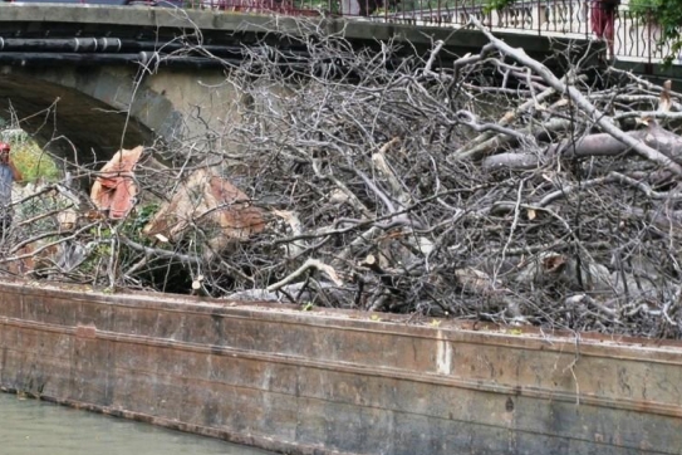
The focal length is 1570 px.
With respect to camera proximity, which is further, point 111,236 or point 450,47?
point 450,47

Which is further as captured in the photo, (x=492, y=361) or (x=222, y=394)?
(x=222, y=394)

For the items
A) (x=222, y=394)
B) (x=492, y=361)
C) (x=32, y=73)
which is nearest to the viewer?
(x=492, y=361)

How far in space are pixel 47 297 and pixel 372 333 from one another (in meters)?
4.30

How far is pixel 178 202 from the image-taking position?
13.4 m

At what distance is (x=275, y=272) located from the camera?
41.3ft

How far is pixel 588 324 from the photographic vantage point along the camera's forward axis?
10.3 m

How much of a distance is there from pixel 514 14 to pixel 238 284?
15.9 m

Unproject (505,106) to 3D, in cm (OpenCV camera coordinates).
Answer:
(146, -108, 1396)

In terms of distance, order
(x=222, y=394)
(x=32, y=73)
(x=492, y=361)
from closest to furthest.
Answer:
(x=492, y=361) → (x=222, y=394) → (x=32, y=73)

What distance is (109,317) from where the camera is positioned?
1313 centimetres

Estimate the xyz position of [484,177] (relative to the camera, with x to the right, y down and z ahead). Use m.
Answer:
(1.05, -0.36, 11.57)

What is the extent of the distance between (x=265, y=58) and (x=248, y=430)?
15.6ft

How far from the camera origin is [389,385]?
10.5 m

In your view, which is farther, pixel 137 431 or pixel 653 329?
pixel 137 431

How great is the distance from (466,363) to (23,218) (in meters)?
7.39

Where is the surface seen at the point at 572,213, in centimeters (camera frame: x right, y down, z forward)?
(155, -10, 1058)

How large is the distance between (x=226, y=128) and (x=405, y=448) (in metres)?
4.60

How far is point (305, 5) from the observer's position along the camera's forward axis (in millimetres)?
23526

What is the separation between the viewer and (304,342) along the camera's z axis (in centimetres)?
1118

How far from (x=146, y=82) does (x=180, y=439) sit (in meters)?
10.8

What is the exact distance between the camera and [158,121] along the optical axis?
885 inches

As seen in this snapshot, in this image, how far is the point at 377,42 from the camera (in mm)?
24726
